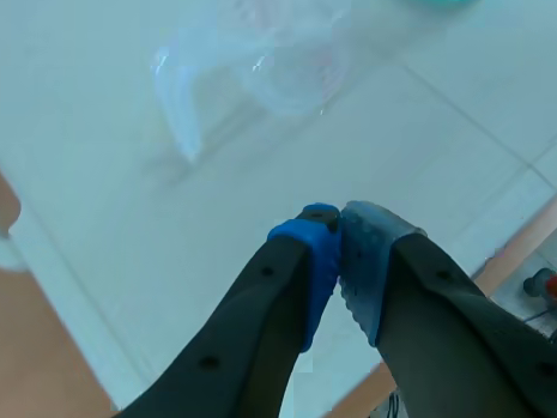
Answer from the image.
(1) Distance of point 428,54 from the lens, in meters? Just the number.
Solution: 0.31
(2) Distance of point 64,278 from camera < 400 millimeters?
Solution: Yes
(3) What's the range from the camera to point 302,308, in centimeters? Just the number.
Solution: 11
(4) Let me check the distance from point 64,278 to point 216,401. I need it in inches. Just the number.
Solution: 10
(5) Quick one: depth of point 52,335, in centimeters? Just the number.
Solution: 40
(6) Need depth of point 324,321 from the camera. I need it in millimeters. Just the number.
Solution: 258
